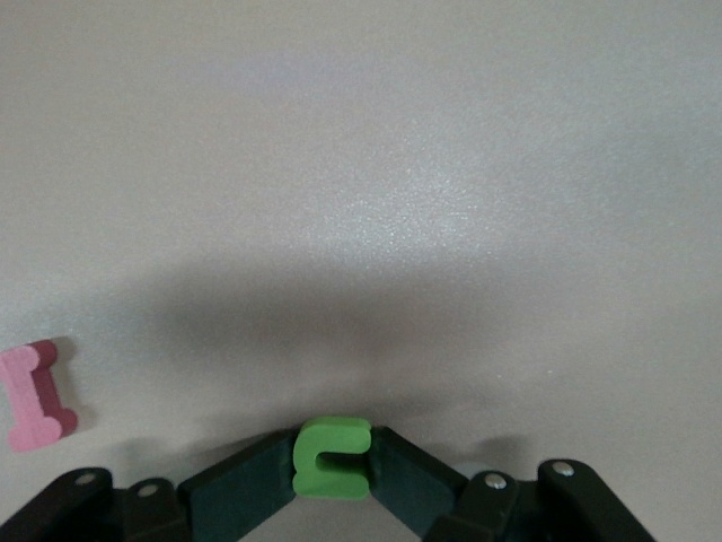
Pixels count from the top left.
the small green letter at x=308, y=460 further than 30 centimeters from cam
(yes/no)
no
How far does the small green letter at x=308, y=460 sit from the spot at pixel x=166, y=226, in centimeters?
9.5
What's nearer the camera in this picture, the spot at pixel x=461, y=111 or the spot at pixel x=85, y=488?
spot at pixel x=85, y=488
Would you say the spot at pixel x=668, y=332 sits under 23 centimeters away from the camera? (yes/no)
yes
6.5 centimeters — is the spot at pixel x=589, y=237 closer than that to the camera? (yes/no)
no
